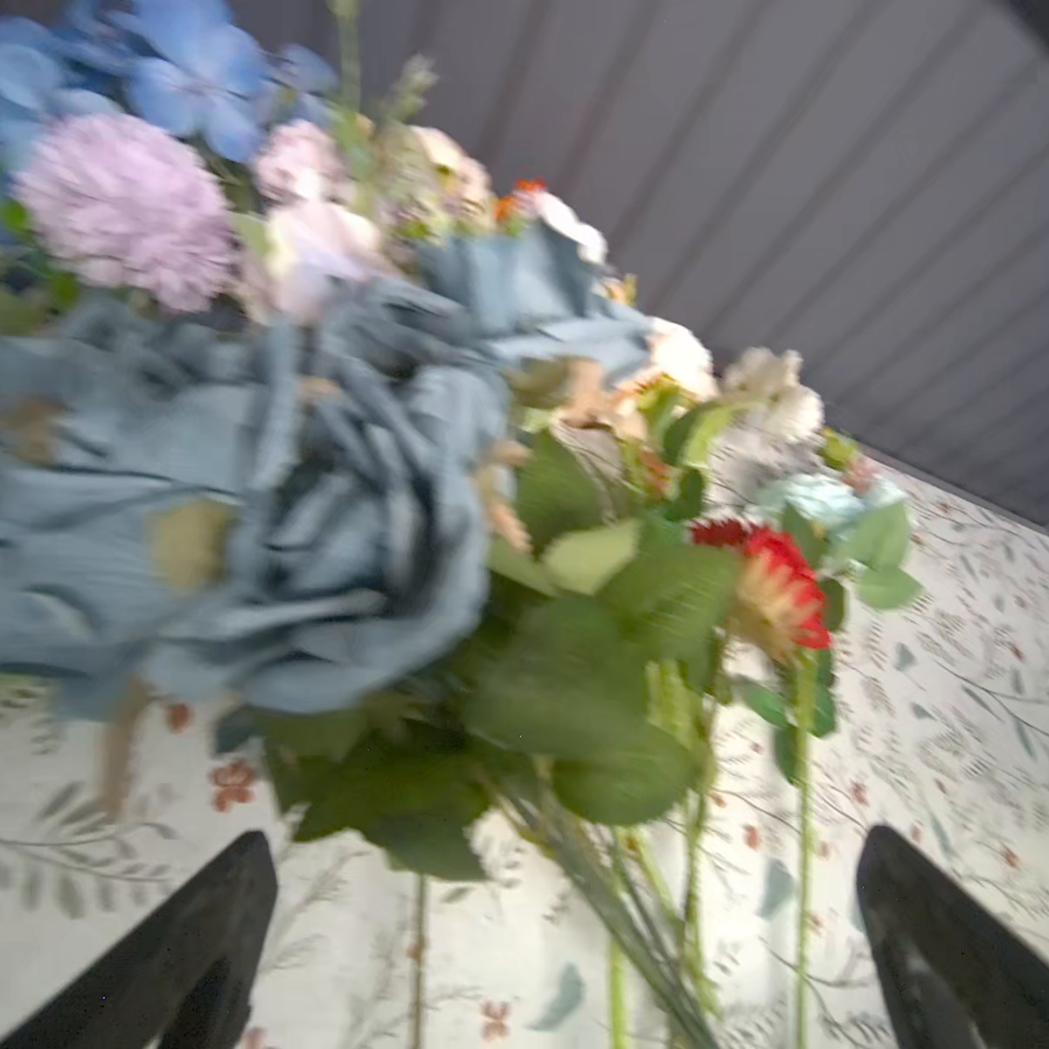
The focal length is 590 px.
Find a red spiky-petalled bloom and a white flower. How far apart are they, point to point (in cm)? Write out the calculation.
Red spiky-petalled bloom: at (781, 599), depth: about 32.5 cm
White flower: at (326, 242), depth: about 18.8 cm
Difference in the image plane: about 23.2 cm
Depth difference = 32.5 - 18.8 = 13.7 cm
Total distance = sqrt(difference in the image plane^2 + depth difference^2) = sqrt(23.2^2 + 13.7^2) = 26.9 cm
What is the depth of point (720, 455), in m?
0.466
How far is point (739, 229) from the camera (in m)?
0.447
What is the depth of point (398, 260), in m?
0.202
